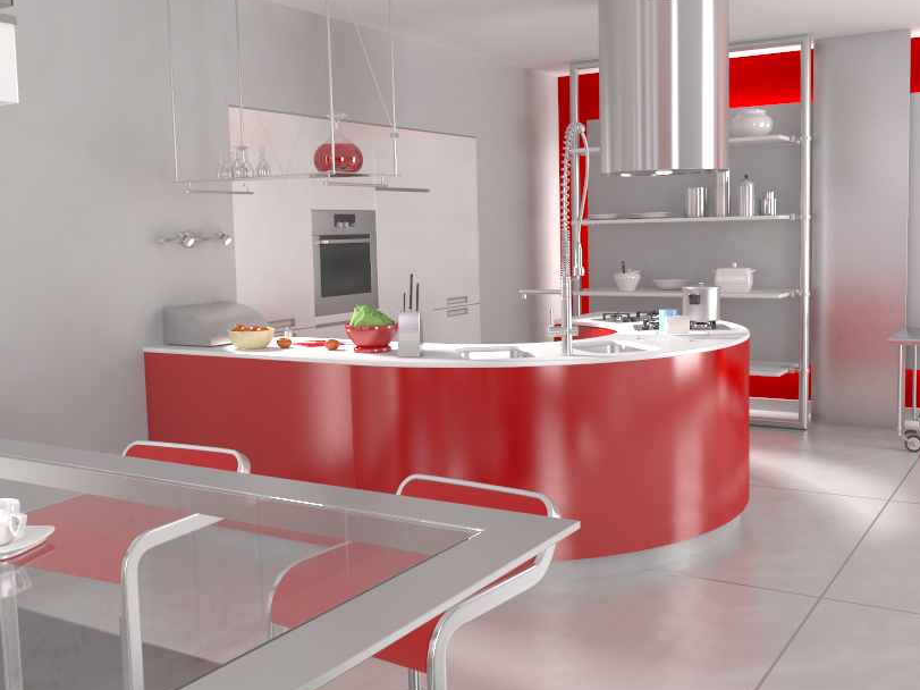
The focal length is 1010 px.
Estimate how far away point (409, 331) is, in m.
4.04
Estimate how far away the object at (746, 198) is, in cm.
666.4
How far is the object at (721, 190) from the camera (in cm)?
679.4
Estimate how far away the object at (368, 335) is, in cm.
426.6
